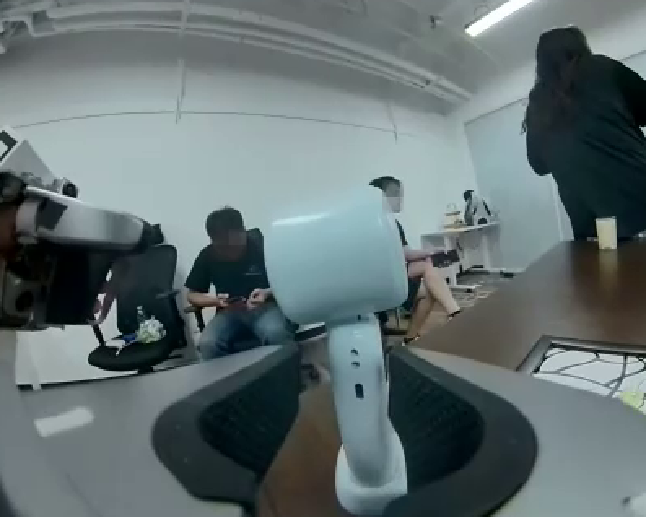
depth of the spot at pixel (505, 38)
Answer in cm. Roughly 210.8 centimeters
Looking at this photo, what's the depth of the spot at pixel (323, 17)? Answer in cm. Roughly 216.5 centimeters
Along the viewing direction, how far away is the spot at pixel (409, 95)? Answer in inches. Roughly 119.0 inches
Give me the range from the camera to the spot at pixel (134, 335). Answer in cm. Roughly 131.7 centimeters
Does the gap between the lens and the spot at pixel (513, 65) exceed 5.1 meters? No
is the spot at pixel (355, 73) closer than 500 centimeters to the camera Yes
